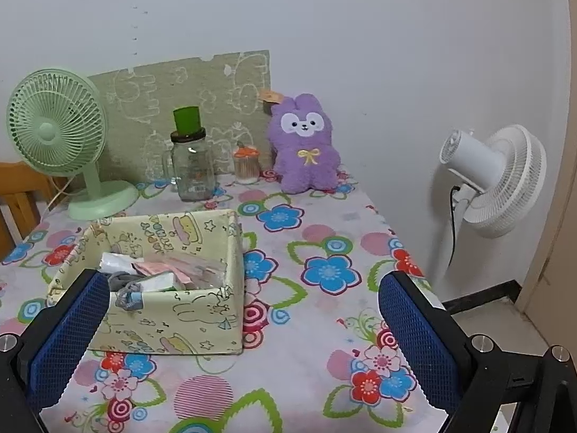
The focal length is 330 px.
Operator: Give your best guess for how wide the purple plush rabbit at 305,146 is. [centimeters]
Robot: 13.3
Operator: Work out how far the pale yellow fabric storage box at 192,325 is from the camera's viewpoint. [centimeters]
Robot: 28.5
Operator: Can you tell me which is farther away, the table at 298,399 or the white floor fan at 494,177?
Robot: white floor fan
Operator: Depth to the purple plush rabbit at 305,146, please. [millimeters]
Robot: 642
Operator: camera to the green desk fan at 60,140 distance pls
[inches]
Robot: 20.6
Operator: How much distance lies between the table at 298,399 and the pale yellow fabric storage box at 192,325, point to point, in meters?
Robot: 0.124
